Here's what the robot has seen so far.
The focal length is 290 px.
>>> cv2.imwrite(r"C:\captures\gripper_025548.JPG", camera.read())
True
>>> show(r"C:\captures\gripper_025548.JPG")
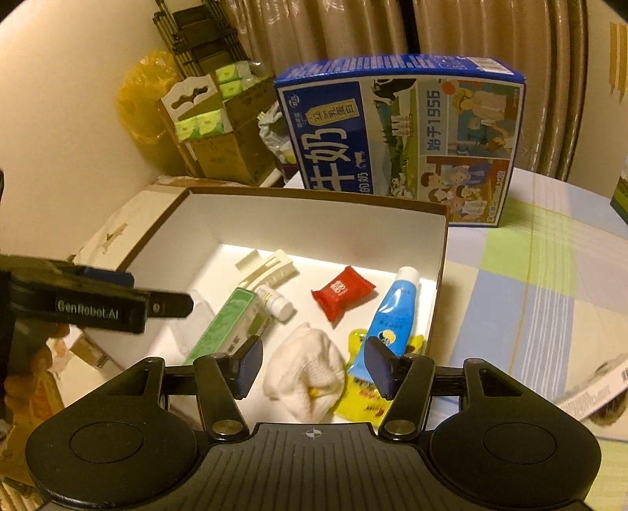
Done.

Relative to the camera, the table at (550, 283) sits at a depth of 29.3 centimeters.
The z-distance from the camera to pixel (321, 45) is 124.2 centimeters.
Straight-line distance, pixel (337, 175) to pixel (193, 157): 115.3 centimeters.
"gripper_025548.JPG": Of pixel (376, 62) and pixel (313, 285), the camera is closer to pixel (376, 62).
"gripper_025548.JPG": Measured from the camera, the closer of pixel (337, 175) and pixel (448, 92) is pixel (448, 92).
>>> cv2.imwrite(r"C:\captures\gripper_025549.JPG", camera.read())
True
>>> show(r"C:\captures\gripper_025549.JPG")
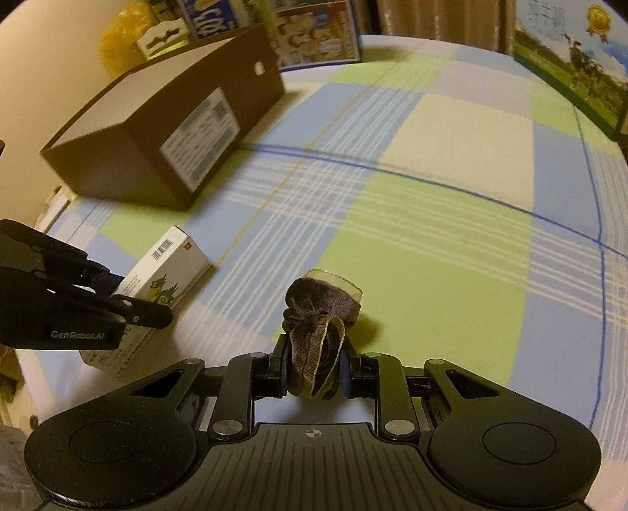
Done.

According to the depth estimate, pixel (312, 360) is 11.0 centimeters from the camera.
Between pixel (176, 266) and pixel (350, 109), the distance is 26.7 centimeters.
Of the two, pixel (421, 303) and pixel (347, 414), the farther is pixel (421, 303).
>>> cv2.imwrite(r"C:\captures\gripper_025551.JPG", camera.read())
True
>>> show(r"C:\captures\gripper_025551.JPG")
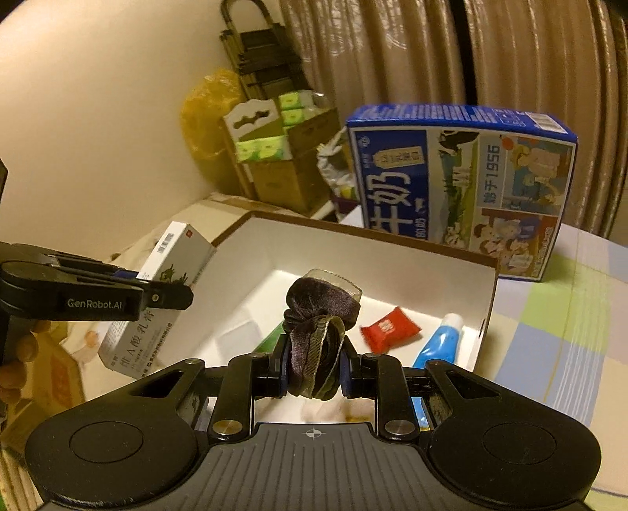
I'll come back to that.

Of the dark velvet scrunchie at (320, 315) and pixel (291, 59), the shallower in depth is the dark velvet scrunchie at (320, 315).
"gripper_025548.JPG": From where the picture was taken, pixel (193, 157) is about 125.1 centimeters away.
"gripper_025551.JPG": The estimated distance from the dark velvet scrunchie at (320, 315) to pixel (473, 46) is 144.0 centimeters.
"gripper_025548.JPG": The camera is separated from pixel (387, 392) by 9.9 centimeters.
